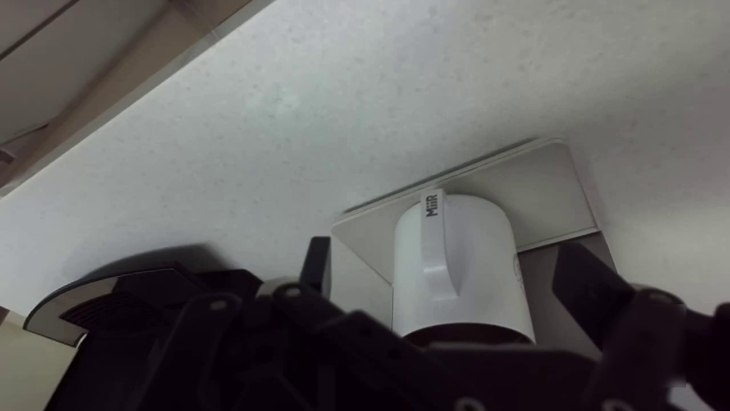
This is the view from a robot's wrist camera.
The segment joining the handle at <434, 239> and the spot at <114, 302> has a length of 0.347 metres.
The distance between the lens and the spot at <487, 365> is 0.091 metres.
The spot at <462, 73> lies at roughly 0.246 metres from the camera.
